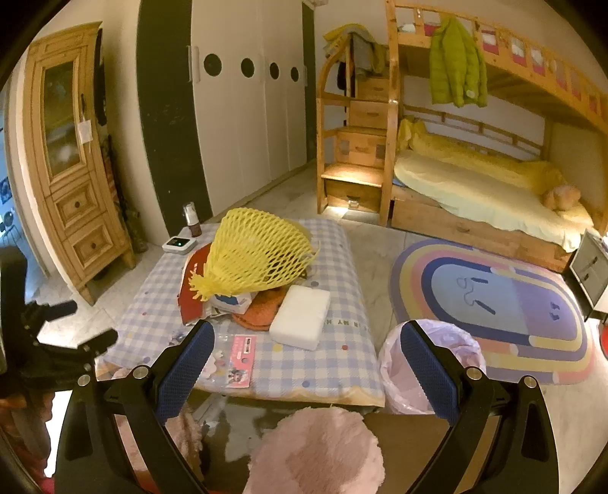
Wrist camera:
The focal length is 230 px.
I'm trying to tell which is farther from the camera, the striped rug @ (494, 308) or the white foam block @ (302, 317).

striped rug

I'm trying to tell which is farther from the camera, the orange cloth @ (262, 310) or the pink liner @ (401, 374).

pink liner

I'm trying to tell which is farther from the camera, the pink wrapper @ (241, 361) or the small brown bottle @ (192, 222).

small brown bottle

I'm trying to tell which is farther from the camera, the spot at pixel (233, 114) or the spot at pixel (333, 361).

spot at pixel (233, 114)

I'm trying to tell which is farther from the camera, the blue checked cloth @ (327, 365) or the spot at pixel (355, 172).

spot at pixel (355, 172)

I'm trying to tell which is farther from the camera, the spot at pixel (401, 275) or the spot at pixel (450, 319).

spot at pixel (401, 275)

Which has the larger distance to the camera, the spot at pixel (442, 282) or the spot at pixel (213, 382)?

spot at pixel (442, 282)

